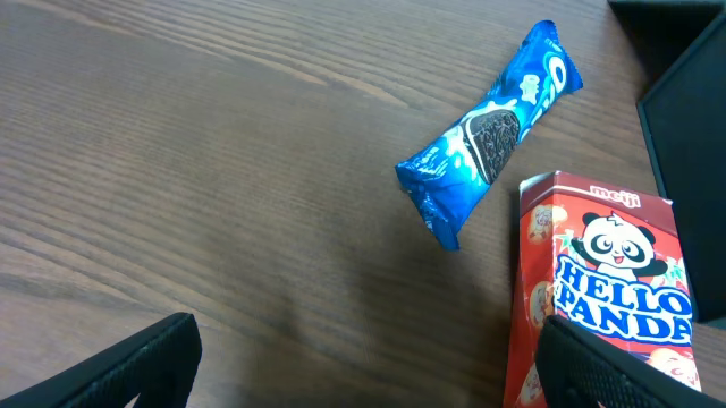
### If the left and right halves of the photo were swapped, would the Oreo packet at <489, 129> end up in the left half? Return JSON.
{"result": "yes"}

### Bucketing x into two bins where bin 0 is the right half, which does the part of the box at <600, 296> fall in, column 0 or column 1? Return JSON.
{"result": "column 0"}

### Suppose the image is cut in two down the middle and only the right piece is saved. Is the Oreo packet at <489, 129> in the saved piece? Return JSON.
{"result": "yes"}

